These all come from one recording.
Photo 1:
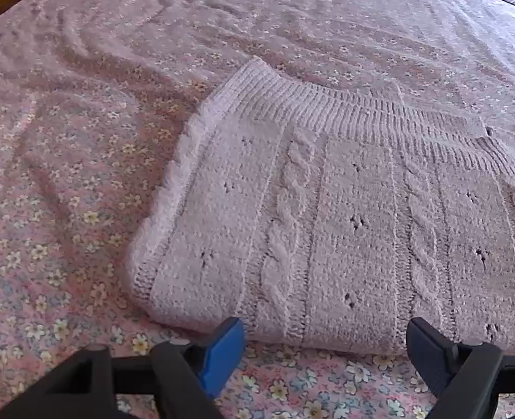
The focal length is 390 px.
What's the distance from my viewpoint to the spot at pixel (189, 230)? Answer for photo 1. roughly 19.5 centimeters
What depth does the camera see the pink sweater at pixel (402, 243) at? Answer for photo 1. roughly 20.3 centimeters
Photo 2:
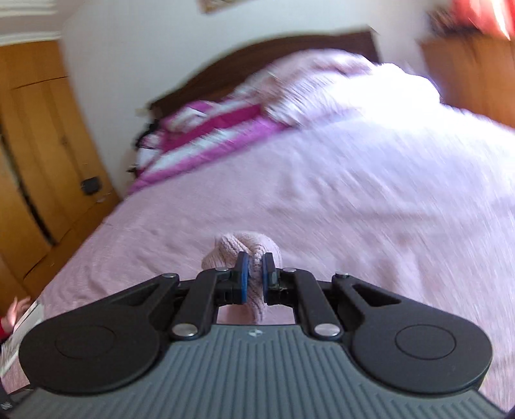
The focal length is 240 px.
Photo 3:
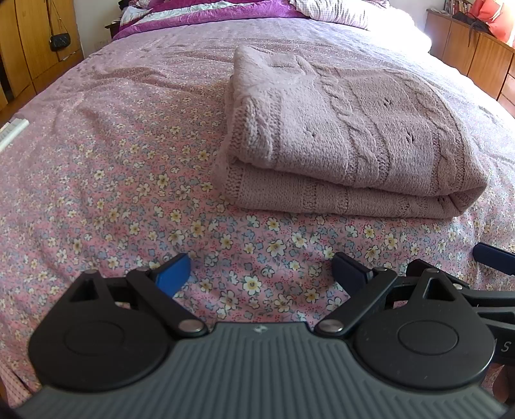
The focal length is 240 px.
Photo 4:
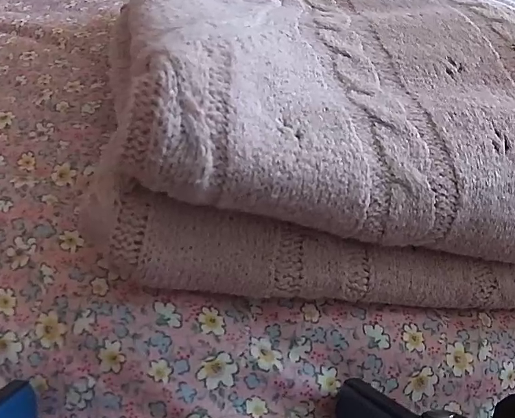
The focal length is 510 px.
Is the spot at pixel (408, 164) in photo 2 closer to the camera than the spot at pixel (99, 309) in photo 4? no
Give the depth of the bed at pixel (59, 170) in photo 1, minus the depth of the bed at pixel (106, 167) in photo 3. 6.4 centimeters
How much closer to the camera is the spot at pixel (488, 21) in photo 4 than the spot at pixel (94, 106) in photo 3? 5.4 centimeters
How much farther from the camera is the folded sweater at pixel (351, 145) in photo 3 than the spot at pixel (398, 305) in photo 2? 7.3 centimeters
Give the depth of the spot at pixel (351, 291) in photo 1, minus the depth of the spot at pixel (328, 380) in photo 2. 14.3 centimeters
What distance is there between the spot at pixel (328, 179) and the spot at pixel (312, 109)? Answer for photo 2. roughly 65.2 centimeters
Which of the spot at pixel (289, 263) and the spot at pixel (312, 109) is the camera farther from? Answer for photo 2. the spot at pixel (312, 109)
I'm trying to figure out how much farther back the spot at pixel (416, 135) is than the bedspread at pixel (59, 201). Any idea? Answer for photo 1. roughly 4.6 centimeters
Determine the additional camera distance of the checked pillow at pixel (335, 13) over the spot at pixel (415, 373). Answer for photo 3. roughly 88.3 centimeters
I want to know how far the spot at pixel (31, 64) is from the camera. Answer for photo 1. roughly 38.6 centimeters
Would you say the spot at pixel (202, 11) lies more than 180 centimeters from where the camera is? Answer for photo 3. no
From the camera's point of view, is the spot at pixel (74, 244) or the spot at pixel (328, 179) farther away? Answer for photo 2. the spot at pixel (74, 244)
